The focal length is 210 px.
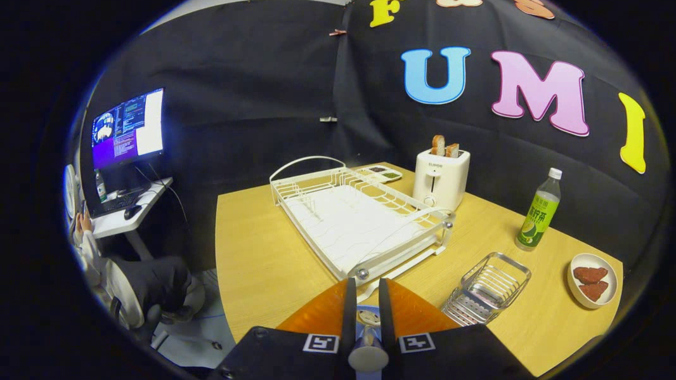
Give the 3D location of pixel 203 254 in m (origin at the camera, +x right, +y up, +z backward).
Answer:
(-0.769, -0.387, -0.924)

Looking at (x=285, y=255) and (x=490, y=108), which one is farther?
(x=490, y=108)

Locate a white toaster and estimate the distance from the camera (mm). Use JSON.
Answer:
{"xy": [441, 179], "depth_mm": 432}

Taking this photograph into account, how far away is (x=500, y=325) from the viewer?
0.152m

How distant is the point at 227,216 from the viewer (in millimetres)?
507

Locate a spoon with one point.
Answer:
(368, 348)

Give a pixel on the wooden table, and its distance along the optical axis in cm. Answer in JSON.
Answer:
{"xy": [257, 264], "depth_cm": 32.7}

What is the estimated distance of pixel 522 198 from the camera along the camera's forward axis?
18.94 inches

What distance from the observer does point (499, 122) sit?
1.606 ft

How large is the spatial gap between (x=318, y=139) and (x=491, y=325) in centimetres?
116.1

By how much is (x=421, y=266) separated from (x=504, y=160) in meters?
0.519

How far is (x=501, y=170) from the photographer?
52.9 centimetres

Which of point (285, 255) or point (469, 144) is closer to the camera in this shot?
point (285, 255)

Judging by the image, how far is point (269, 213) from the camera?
1.714 ft

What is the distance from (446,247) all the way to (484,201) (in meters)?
0.350

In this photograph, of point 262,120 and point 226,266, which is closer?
point 226,266

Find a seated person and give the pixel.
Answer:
(136,281)

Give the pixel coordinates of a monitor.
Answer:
[127,128]

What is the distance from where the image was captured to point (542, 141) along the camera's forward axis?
0.379 m

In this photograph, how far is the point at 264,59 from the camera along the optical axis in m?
0.773

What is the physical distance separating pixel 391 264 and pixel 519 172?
559mm

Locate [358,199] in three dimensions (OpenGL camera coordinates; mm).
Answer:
(55, -30, -561)

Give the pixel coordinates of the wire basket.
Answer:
(486, 287)
